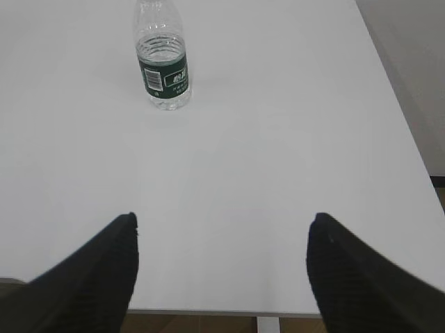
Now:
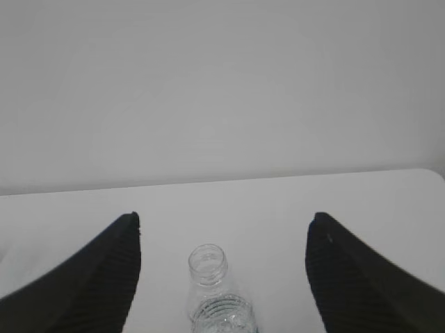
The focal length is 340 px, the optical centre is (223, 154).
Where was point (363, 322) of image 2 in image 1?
on the gripper
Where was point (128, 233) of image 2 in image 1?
on the gripper
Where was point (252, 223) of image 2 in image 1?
[194, 14]
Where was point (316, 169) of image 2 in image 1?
out of view
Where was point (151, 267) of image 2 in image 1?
[104, 35]
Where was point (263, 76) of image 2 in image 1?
out of view
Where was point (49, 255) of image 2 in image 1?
[9, 20]
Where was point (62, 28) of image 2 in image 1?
out of view
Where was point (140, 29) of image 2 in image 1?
out of view
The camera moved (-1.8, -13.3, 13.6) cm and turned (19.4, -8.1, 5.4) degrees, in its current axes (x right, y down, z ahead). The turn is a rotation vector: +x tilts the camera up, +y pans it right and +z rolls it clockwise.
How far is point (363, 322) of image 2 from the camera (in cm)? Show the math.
In image 1: it moves with the camera, so can't triangulate
Estimated depth ≈ 7.8 cm
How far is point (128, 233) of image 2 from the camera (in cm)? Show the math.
In image 1: it moves with the camera, so can't triangulate
Estimated depth ≈ 10.3 cm
